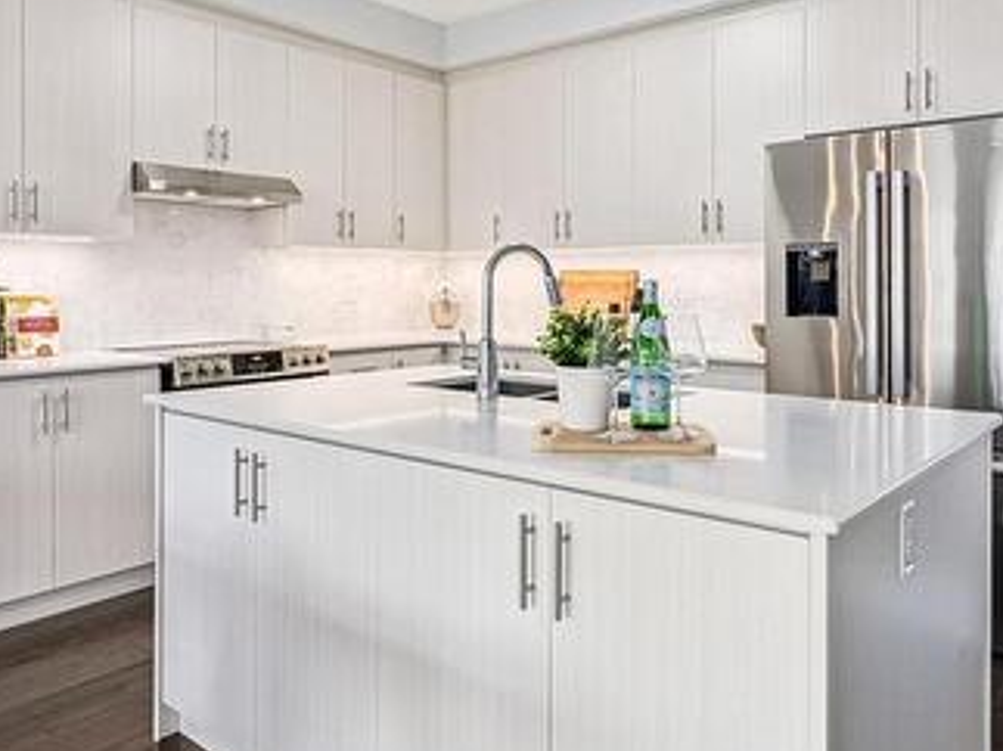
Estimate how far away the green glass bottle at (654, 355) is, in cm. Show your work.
Opposite edges: (648, 278), (652, 431)
Physical size ≈ 29.2 cm
Apparent size = sqrt((652 - 648)^2 + (431 - 278)^2) = 153 px
Focal length ≈ 870 px
Distance from the camera = focal length * physical size / apparent size = 870 * 29.2 / 153 = 166.0 cm
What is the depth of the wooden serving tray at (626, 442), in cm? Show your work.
Opposite edges: (536, 440), (714, 440)
Physical size ≈ 32.7 cm
Apparent size = 714 - 536 = 178 px
Distance from the camera = focal length * physical size / apparent size = 870 * 32.7 / 178 = 159.8 cm
